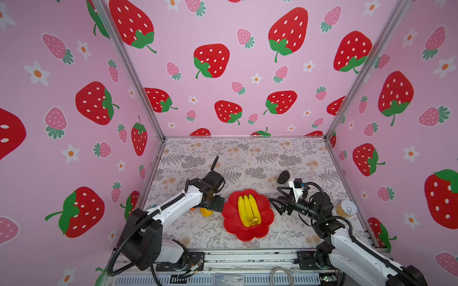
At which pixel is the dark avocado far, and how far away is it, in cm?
(283, 176), 99.5 cm
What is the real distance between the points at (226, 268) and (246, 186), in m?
0.409
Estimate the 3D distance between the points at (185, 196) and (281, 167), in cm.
69.1
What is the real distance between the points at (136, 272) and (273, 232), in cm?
61.9
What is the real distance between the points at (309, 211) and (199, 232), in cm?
51.4
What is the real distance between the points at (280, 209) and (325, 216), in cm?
16.1
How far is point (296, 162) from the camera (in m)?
1.102
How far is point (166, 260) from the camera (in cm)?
57.8
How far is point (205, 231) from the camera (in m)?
0.838
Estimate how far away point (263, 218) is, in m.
0.855
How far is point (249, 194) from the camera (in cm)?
91.8
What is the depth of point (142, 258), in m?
0.416
